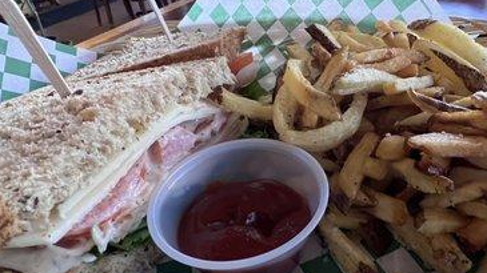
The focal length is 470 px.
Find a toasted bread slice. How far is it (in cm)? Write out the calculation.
Location: (166, 52)
Edges: (70, 76), (244, 36)
Size in the image = sqrt((244 - 70)**2 + (76 - 36)**2) = 179 px
True size ~ 8.8 cm
Depth = focal length * true size / size in the image = 470 * 8.8 / 179 = 23.1 cm
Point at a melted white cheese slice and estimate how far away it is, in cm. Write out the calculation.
Location: (100, 184)
Edges: (12, 248), (212, 107)
Size in the image = sqrt((212 - 12)**2 + (248 - 107)**2) = 245 px
True size ~ 8.4 cm
Depth = focal length * true size / size in the image = 470 * 8.4 / 245 = 16.1 cm
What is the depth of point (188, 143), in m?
0.201
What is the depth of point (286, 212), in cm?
17.6
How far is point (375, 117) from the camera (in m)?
0.180
